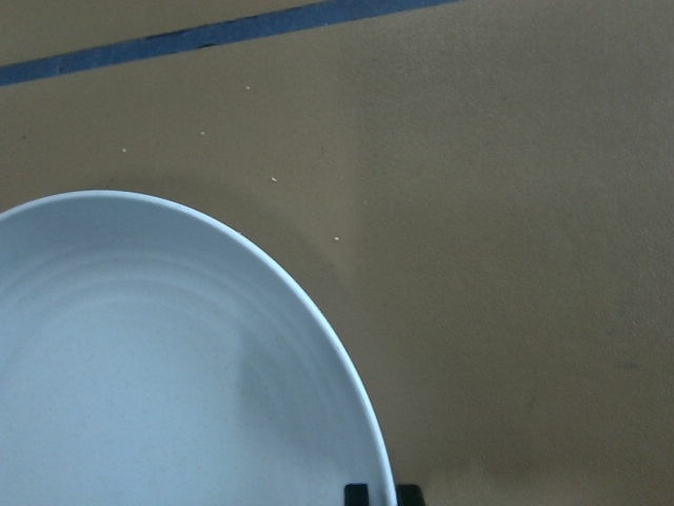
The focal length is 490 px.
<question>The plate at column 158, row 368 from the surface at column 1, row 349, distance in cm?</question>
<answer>Straight line: 7.4 centimetres.</answer>
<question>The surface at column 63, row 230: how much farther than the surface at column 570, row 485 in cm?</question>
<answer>Something like 3.2 centimetres.</answer>
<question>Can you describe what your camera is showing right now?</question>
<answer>I see part of a round, pale plate or shallow dish on a plain brown surface, with a few tiny white specks near its rim. A strip of blue tape runs across the top left, and two small dark tips, probably my gripper's, show at the bottom edge.</answer>
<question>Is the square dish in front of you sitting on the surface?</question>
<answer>The dish on the surface is round, not square.</answer>
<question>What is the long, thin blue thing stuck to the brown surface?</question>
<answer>It looks like a strip of blue tape.</answer>
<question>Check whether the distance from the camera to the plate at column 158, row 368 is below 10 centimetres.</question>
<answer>No.</answer>
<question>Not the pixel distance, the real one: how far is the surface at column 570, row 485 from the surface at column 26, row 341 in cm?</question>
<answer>21.6 centimetres or so.</answer>
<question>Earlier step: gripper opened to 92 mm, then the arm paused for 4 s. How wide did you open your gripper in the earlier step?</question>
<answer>92 mm</answer>
